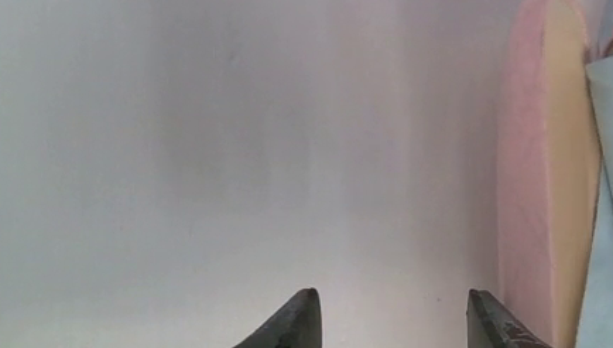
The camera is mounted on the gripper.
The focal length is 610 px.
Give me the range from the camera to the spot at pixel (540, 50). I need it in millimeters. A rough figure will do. 167mm
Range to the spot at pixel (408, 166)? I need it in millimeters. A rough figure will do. 180mm
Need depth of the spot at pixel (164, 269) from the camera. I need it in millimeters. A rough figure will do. 172mm
